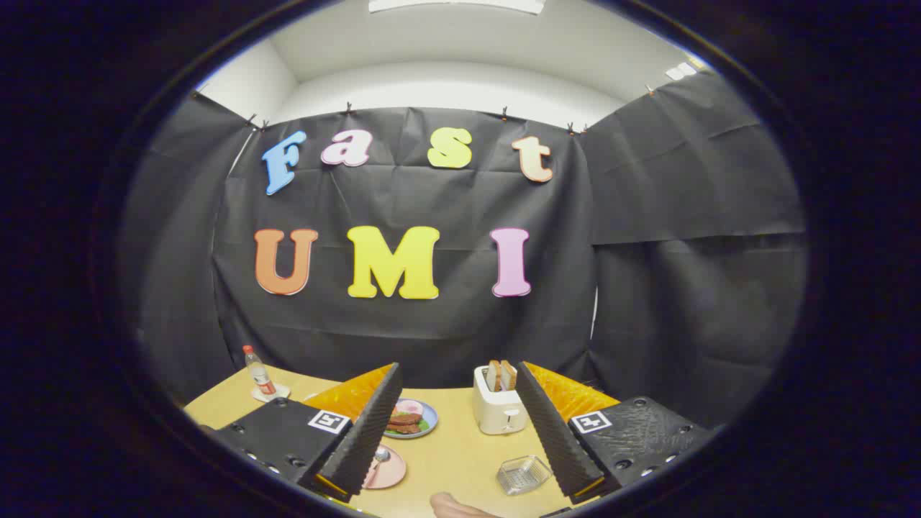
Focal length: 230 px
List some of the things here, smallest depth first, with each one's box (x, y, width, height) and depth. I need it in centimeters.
- white toaster: [473, 365, 55, 70]; 41.7 cm
- bread slice: [500, 360, 17, 31]; 52.7 cm
- bread slice: [486, 360, 15, 31]; 54.8 cm
- yellow letter: [347, 226, 93, 73]; 85.2 cm
- yellow letter: [427, 127, 45, 41]; 92.1 cm
- orange letter: [512, 136, 41, 46]; 97.7 cm

